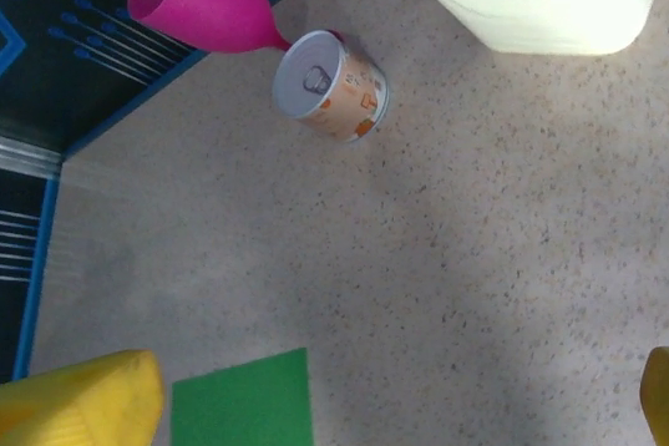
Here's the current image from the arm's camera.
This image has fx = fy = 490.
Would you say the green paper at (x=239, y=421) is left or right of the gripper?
Left.
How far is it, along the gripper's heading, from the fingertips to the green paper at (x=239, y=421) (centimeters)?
22.2 cm.
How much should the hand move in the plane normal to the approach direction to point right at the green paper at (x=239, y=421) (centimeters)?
Left 13.6 cm; down 29.4 cm.
